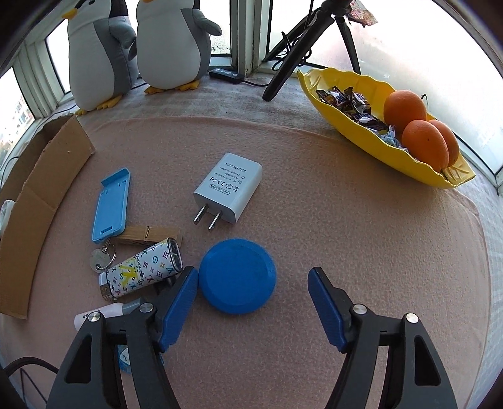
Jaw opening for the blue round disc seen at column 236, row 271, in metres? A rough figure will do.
Roughly 0.05 m.

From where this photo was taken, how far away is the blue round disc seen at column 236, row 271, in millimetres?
115 mm from the camera.

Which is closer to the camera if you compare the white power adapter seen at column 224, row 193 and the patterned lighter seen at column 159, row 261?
I'd say the patterned lighter.

